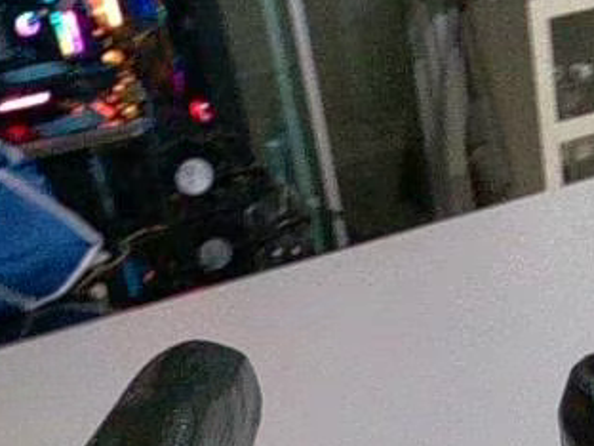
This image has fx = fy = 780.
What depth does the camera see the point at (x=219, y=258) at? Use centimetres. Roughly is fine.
About 109 centimeters.

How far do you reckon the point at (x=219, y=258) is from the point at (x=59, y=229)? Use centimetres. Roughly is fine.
About 27 centimeters.

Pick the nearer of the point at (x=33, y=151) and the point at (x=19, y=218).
The point at (x=19, y=218).

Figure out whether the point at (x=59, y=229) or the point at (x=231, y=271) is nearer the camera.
The point at (x=59, y=229).

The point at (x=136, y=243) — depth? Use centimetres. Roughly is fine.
About 105 centimeters.

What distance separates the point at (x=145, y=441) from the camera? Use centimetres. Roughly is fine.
About 7 centimeters.

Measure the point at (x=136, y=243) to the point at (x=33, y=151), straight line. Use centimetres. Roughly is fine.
About 18 centimeters.

